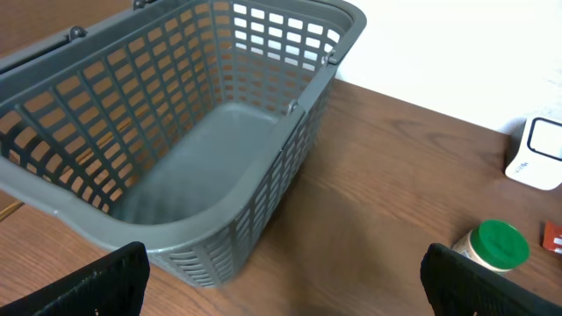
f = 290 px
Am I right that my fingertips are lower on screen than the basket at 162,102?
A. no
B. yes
B
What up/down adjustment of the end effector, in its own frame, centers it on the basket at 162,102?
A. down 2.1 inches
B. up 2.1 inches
A
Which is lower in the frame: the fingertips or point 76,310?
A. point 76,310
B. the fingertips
A
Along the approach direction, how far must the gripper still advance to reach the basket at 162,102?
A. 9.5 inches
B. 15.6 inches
B
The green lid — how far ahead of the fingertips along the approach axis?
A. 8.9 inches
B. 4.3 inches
A
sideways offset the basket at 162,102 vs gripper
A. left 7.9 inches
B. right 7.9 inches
A
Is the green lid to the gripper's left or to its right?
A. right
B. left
A
